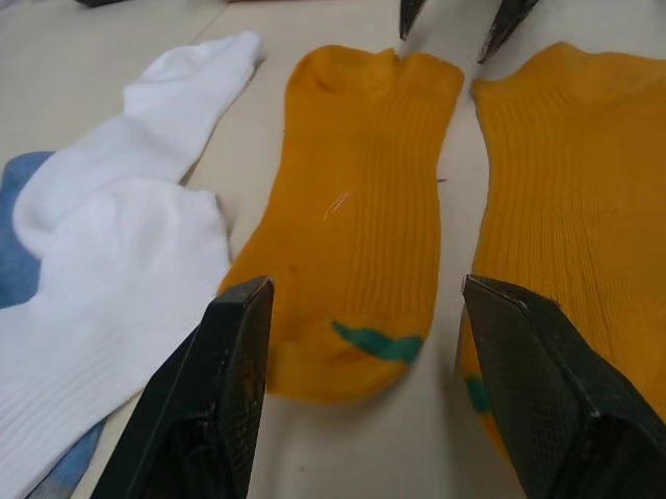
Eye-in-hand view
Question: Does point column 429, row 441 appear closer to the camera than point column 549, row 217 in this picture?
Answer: Yes

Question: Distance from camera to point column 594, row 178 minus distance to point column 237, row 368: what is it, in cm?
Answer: Approx. 8.7 cm

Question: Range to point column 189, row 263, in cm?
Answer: Approx. 17.3 cm

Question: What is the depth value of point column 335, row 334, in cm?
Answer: Approx. 12.3 cm

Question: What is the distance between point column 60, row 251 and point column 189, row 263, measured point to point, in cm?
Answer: Approx. 6.2 cm

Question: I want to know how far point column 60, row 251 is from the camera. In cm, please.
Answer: Approx. 18.2 cm

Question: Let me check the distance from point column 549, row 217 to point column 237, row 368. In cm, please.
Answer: Approx. 12.8 cm

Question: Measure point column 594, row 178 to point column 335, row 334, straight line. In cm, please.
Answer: Approx. 11.6 cm

